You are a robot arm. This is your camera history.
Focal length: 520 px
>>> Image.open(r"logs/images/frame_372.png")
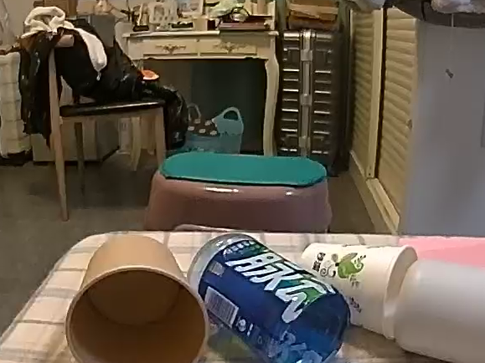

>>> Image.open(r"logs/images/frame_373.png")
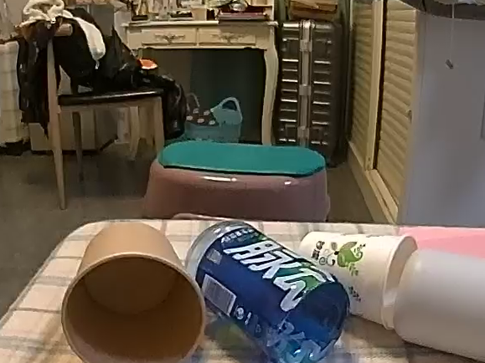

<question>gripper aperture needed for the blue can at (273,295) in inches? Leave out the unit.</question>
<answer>2.4</answer>
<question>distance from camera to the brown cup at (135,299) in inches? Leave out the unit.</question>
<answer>15.0</answer>
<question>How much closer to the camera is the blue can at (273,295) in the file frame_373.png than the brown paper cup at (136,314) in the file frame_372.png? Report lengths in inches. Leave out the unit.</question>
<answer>3.2</answer>
